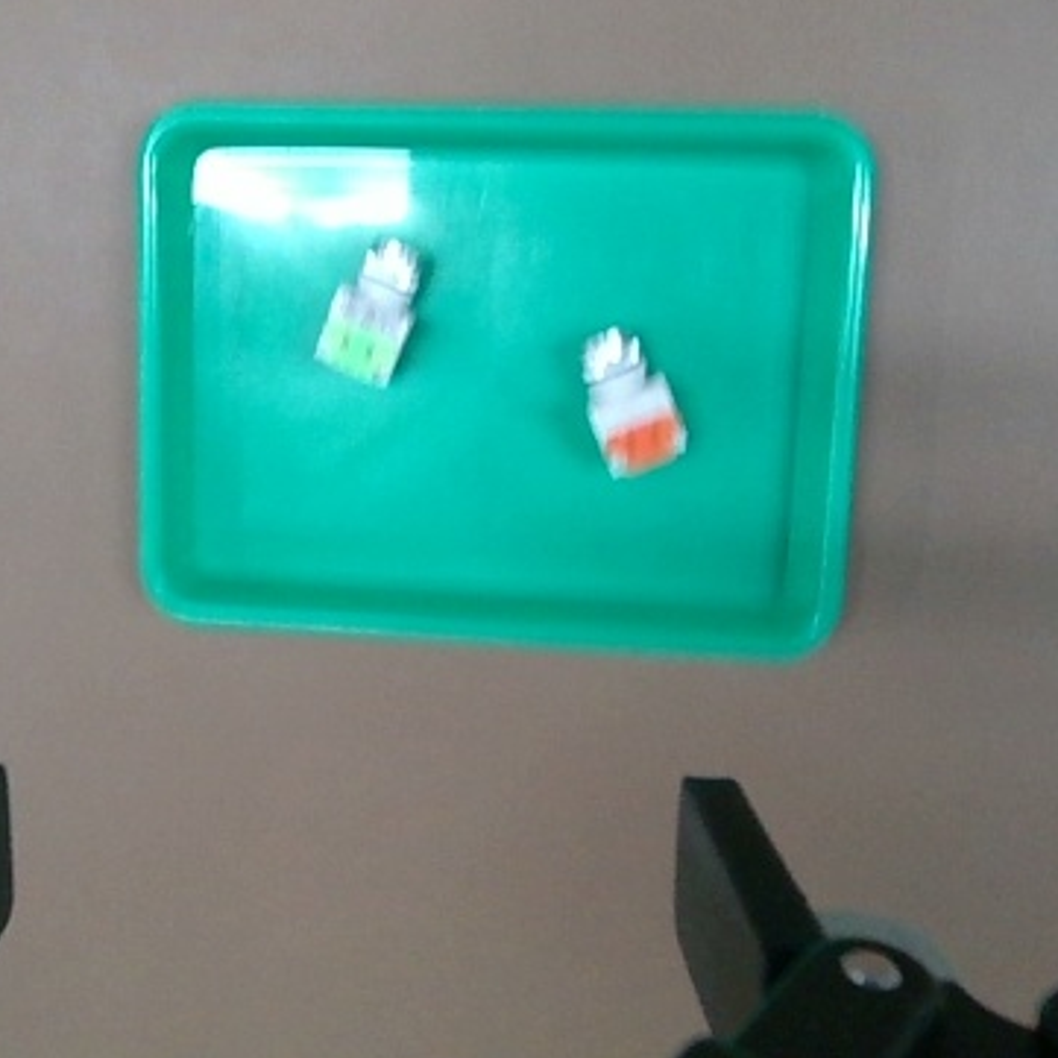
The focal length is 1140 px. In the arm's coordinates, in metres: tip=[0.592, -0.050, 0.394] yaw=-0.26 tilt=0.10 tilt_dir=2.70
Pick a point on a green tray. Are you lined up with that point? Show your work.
Green tray: pixel (444, 502)
Spot straight below the gripper: (473, 481)
Gap right in the picture: about -0.015 m
Gap up in the picture: about -0.011 m
Picture right, in the arm's axes = (cos(yaw), sin(yaw)) = (cos(-0.26), sin(-0.26)) = (0.966, -0.257)
Picture up, in the arm's axes = (-sin(yaw), cos(yaw)) = (0.257, 0.966)
Move = gap right * picture right + gap up * picture up = -0.015 * (0.966, -0.257) + (-0.011) * (0.257, 0.966) = (-0.017, -0.007) m
New position = tip + move = (0.592, -0.050) + (-0.017, -0.007) = (0.575, -0.057) m
Distance to move = sqrt((-0.017)^2 + (-0.007)^2) = 0.018 m
Lined up (within 0.02 m)? 0.018 < 0.02, so yes
